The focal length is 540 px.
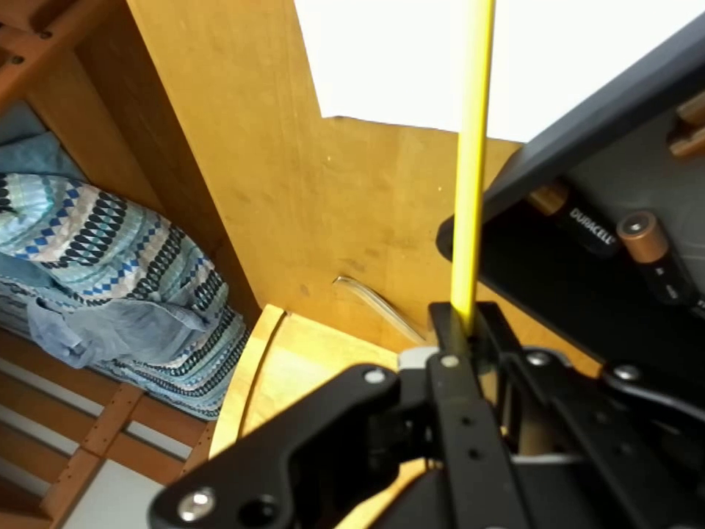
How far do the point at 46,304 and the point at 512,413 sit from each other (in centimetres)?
206.3

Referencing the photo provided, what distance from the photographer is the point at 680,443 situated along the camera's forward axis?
0.11m

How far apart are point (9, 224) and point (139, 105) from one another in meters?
0.47

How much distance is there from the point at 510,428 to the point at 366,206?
19.0 centimetres

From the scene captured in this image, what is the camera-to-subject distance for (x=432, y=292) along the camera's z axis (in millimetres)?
351

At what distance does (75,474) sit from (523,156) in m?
3.05

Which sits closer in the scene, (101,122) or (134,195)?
(101,122)

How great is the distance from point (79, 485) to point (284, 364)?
270.9 centimetres

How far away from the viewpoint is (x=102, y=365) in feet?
8.08

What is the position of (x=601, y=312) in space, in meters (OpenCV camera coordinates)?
(0.106, 0.021, 0.226)

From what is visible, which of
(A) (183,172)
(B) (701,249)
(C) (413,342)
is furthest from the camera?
(A) (183,172)

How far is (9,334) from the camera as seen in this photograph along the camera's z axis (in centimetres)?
299.5

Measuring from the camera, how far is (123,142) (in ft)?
4.46

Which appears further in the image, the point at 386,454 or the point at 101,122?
the point at 101,122

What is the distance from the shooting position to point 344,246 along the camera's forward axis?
0.35 metres

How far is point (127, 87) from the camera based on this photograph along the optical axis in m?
1.36

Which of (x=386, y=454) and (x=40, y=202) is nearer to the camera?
(x=386, y=454)

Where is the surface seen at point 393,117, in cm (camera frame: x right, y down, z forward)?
(1.8, -6.3, 23.2)

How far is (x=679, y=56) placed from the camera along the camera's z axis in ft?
0.39

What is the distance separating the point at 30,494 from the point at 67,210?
82.14 inches

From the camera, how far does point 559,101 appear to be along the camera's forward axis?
190 millimetres

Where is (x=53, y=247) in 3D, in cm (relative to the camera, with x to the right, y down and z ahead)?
(-67.0, -3.7, 123.9)

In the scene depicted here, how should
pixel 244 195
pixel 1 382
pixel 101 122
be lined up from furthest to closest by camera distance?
pixel 1 382 → pixel 101 122 → pixel 244 195
